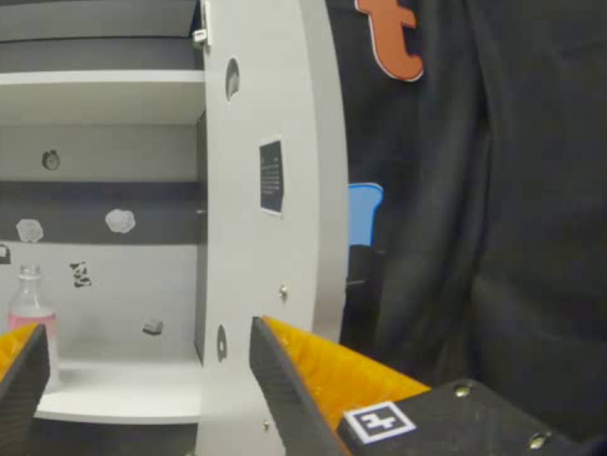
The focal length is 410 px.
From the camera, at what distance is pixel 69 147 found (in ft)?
1.938

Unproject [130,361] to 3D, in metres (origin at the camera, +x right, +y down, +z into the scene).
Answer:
(-0.259, 0.260, 0.591)

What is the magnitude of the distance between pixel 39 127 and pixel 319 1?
612 millimetres

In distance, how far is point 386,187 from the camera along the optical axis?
921 mm

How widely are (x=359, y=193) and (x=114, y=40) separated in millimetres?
615

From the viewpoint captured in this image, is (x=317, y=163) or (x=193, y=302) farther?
(x=193, y=302)

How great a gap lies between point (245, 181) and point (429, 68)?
84.3 cm

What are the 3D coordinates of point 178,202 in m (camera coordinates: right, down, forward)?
(-0.220, -0.050, 0.683)

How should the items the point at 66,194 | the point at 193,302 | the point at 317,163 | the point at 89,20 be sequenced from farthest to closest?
the point at 193,302, the point at 66,194, the point at 89,20, the point at 317,163

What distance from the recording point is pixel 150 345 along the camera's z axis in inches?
26.81

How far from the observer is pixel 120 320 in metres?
0.671

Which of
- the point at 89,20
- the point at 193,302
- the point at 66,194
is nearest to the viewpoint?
the point at 89,20

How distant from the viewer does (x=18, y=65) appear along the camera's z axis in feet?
1.646

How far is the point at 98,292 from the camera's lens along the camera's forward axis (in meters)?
0.648

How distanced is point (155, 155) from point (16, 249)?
0.322 meters

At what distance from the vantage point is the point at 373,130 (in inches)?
34.63

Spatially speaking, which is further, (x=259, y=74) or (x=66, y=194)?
(x=66, y=194)

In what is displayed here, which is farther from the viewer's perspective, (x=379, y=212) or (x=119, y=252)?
(x=379, y=212)

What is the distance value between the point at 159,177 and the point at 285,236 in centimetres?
52.1

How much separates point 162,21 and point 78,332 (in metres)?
0.638

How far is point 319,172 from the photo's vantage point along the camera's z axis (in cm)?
17.3

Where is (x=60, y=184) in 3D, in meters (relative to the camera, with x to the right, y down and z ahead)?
(-0.413, -0.077, 0.594)

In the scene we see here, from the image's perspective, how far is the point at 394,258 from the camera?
0.979m
